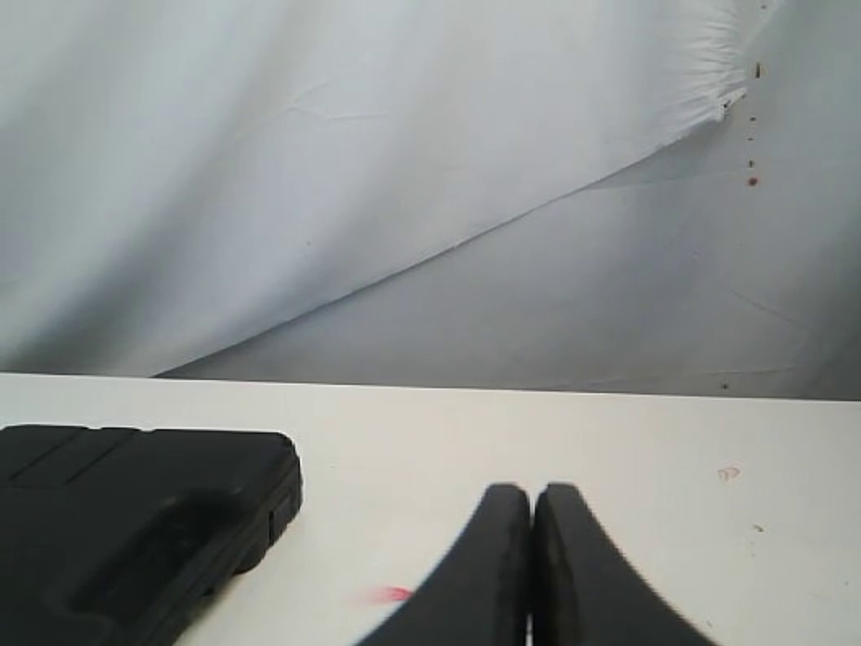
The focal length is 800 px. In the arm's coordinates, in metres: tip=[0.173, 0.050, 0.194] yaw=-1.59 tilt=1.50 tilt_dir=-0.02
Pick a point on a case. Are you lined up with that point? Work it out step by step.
Case: at (116, 555)
Where the gripper would land if lowered vertically: below the image
Offset right in the image ≈ -0.215 m
Offset up in the image ≈ 0.246 m
Image right, in the arm's axes = (cos(yaw), sin(yaw)) = (cos(-1.59), sin(-1.59)) = (-0.019, -1.000)
Image up, in the arm's axes = (-sin(yaw), cos(yaw)) = (1.000, -0.019)
Move = offset right * image right + offset up * image up = -0.215 * (-0.019, -1.000) + 0.246 * (1.000, -0.019) = (0.250, 0.210) m
New position = tip + move = (0.173, 0.050) + (0.250, 0.210) = (0.423, 0.260) m
Distance to move = sqrt(0.250^2 + 0.210^2) = 0.326 m
Lined up (within 0.02 m)? 0.326 >= 0.02, so no
